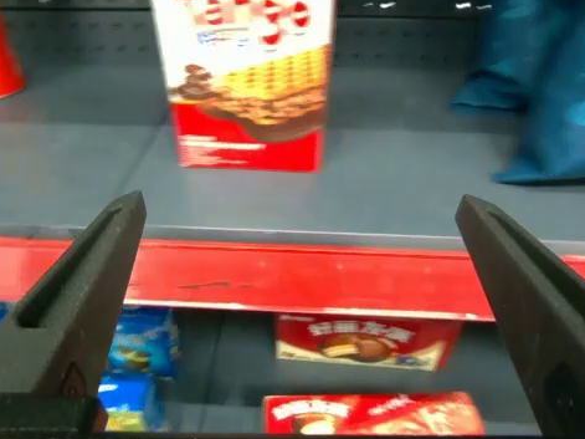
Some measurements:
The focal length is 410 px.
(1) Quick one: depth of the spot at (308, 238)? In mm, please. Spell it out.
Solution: two hundred thirty-two millimetres
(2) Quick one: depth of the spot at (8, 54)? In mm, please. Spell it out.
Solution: three hundred seventy-three millimetres
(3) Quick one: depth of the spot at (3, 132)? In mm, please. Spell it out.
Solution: three hundred twenty-six millimetres
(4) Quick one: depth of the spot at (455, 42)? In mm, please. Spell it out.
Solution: four hundred sixty-two millimetres
